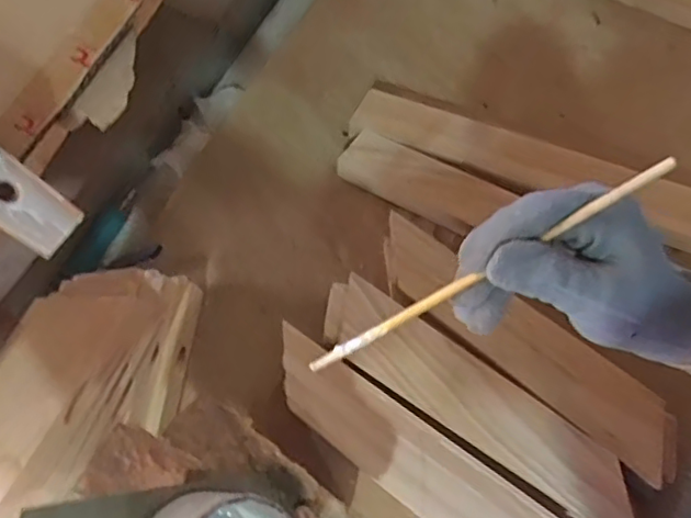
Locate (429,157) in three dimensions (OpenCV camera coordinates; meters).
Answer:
(0.082, -0.099, 0.618)

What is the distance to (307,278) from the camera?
61.4 centimetres

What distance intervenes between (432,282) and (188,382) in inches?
9.10

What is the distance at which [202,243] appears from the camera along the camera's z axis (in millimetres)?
626

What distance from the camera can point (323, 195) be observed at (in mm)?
633

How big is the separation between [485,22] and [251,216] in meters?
0.350

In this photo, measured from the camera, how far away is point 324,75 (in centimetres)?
68.1

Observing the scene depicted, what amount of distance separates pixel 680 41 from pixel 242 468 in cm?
66.7

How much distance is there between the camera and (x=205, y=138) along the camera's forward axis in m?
0.643

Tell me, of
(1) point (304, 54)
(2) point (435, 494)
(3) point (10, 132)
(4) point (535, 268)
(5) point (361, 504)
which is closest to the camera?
(4) point (535, 268)

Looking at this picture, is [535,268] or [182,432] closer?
[535,268]

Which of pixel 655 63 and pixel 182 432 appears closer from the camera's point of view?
pixel 182 432

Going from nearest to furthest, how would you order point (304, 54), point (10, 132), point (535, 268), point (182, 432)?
point (535, 268) < point (10, 132) < point (182, 432) < point (304, 54)

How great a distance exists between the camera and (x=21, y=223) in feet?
1.045

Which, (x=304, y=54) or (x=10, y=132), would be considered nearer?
(x=10, y=132)

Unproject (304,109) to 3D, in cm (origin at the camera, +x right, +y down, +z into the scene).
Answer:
(-4.3, -15.5, 65.9)

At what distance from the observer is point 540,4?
0.737 meters

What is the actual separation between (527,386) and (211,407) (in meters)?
0.253

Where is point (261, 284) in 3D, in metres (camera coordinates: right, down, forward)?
(-0.080, 0.024, 0.614)

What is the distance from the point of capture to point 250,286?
614 millimetres

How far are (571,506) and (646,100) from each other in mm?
457

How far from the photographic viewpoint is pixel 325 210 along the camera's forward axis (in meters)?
0.628

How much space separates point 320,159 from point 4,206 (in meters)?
0.370
